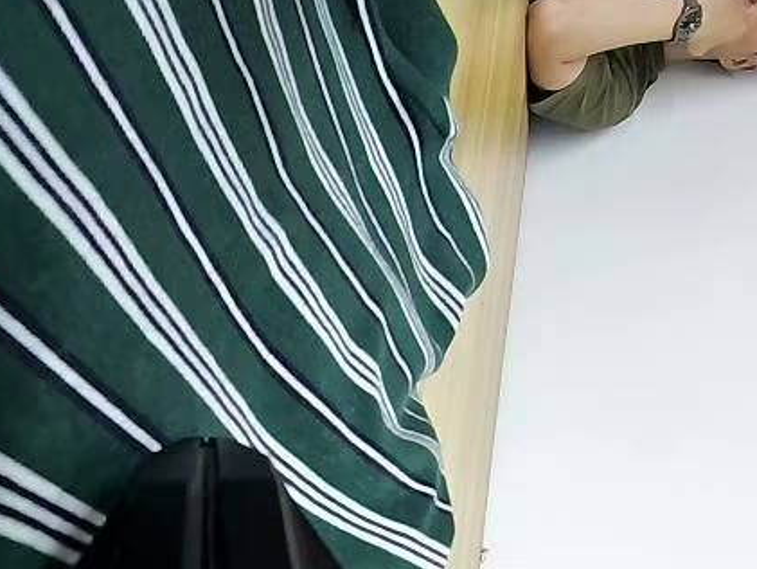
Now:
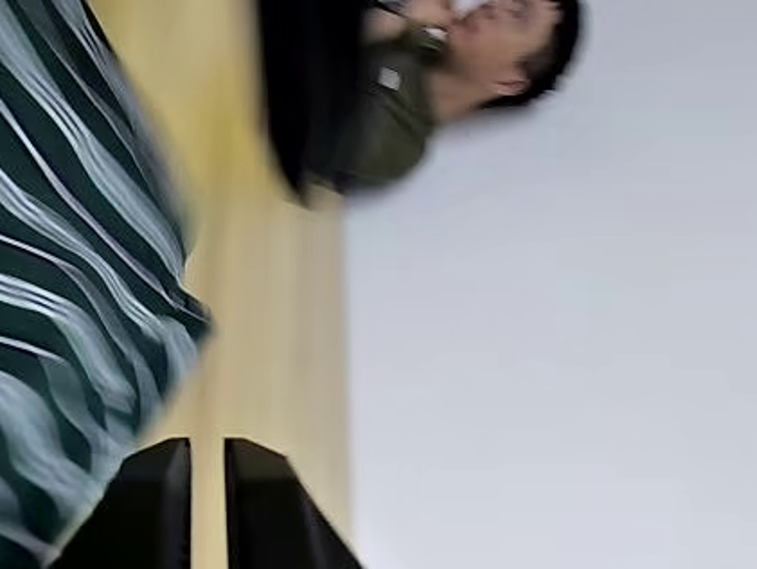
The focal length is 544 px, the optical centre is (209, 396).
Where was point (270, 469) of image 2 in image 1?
on the gripper
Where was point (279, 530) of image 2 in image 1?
on the gripper
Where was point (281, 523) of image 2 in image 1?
on the gripper
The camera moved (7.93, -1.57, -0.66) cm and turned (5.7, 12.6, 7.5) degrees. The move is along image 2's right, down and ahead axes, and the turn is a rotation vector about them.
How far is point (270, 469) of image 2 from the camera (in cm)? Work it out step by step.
Same point in image 1: it moves with the camera, so can't triangulate
Estimated depth ≈ 7.7 cm
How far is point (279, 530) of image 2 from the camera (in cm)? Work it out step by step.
Same point in image 1: it moves with the camera, so can't triangulate
Estimated depth ≈ 6.8 cm
